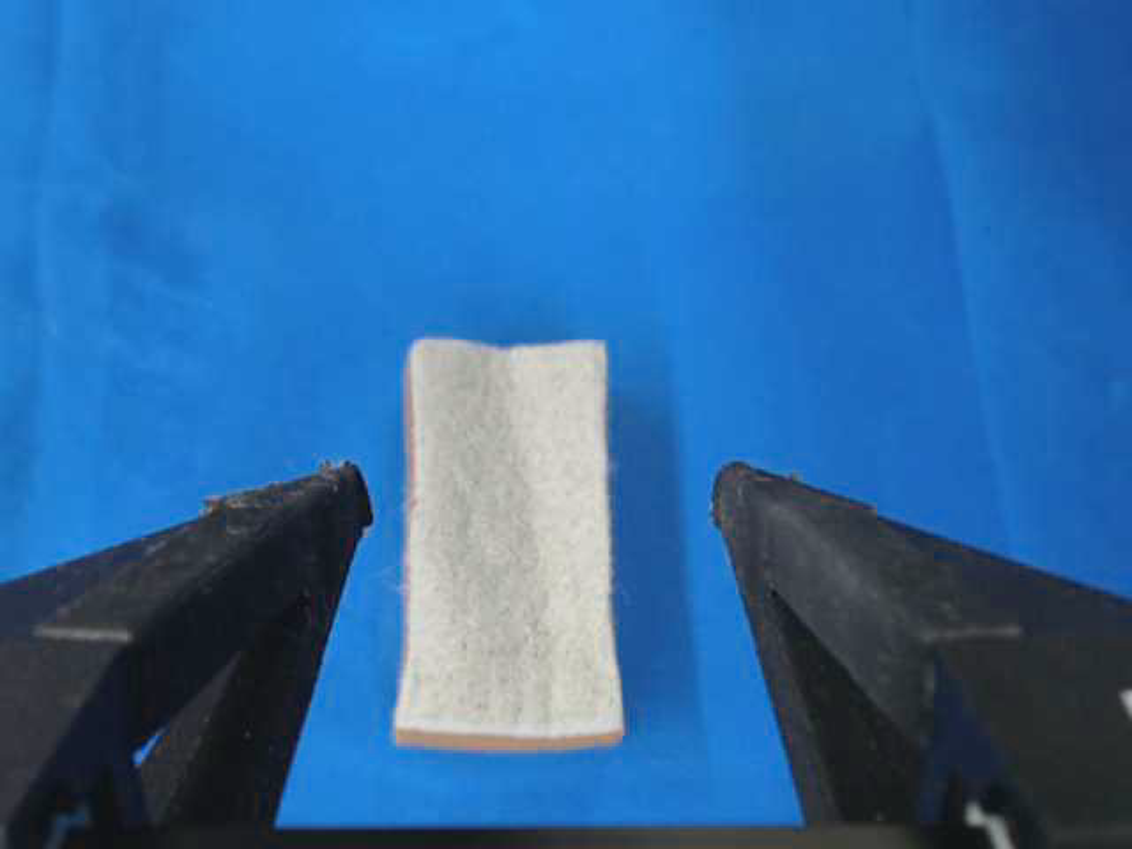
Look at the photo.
how wide the sponge is, in m?

About 0.053m across.

Along its longest axis, how long is the sponge, in m?

It's 0.109m long.

the depth at the sponge, in m?

Depth: 0.287m.

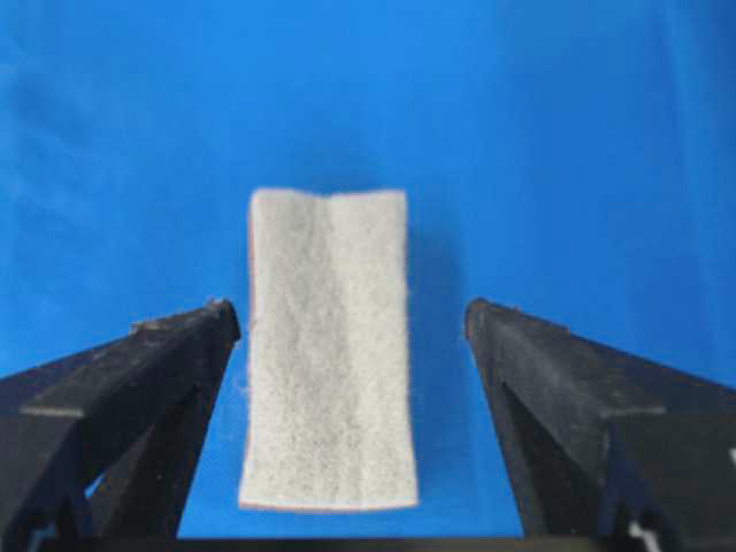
the depth at the sponge, in m?

Depth: 0.239m.

